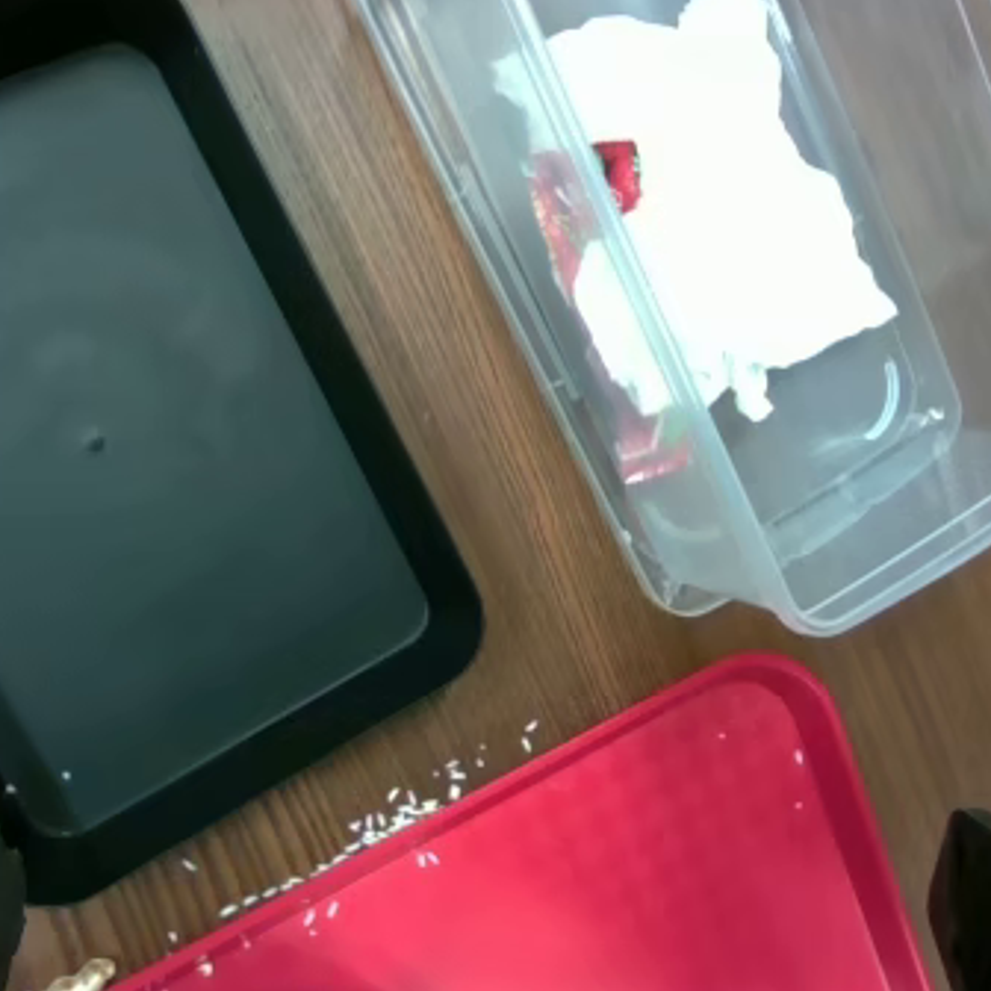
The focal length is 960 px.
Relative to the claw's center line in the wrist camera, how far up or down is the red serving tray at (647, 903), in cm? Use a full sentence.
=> Relative to where the jaws point in the wrist view, the red serving tray is 26.1cm down.
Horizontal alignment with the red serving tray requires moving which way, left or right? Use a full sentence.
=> Measured against the claw, the red serving tray lies right.
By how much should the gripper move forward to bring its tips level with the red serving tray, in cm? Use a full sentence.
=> Ignoring sideways offset, the red serving tray is ahead of the fingertips along the gripper's pointing direction by 23.0cm.
